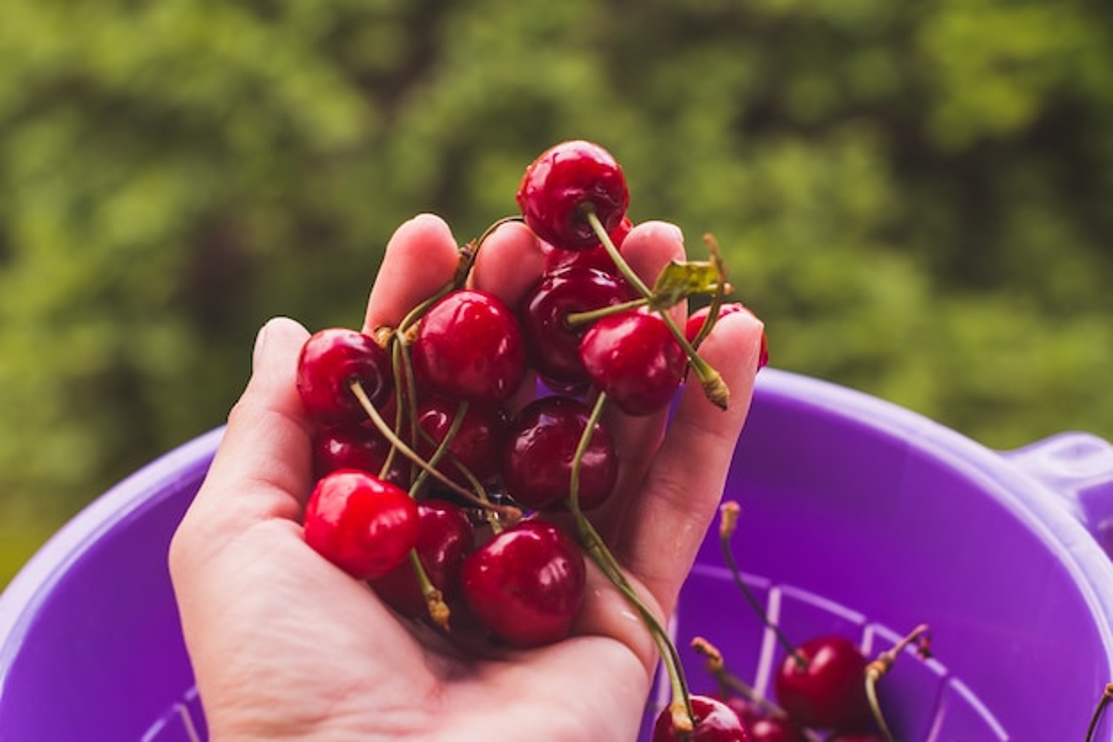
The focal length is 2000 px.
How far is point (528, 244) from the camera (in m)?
0.37
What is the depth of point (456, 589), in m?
0.36
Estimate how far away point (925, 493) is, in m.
0.42
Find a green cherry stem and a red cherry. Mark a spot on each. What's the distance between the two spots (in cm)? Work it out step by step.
Green cherry stem: pixel (623, 582), depth ≈ 35.0 cm
Red cherry: pixel (525, 584), depth ≈ 34.3 cm
Difference in the image plane ≈ 1.7 cm
Depth difference = 35.0 − 34.3 = 0.7 cm
Total distance = √(difference in the image plane² + depth difference²) = √(1.7² + 0.7²) = 1.8 cm
